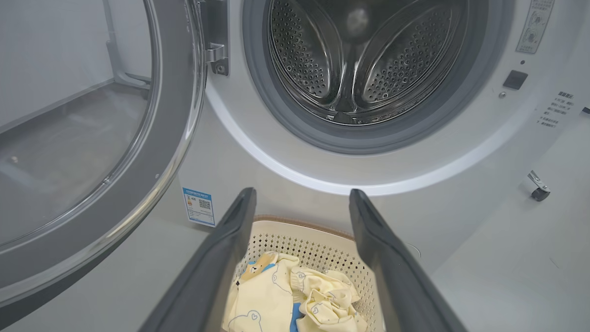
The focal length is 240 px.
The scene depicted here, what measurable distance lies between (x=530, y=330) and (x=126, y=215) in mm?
823

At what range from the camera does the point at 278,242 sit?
0.520m

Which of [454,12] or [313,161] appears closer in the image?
[454,12]

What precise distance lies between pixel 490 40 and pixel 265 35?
11.24 inches

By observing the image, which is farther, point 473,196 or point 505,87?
point 473,196

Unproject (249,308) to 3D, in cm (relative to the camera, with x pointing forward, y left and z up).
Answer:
(40.7, 7.5, -23.7)

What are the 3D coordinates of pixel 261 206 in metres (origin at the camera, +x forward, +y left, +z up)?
(0.509, 0.070, -0.084)

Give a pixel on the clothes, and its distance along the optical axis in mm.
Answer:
(287, 305), 435 mm

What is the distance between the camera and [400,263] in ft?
0.228

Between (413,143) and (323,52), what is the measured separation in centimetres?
20.3

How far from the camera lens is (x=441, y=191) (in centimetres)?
40.3

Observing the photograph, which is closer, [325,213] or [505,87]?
[505,87]

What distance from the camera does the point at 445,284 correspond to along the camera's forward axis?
1.915ft

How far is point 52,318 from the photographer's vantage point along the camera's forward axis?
0.420m

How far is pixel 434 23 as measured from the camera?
304 mm

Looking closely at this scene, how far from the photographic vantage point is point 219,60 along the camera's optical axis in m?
0.358

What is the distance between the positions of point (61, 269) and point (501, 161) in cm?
50.8

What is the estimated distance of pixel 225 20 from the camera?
32.2 centimetres
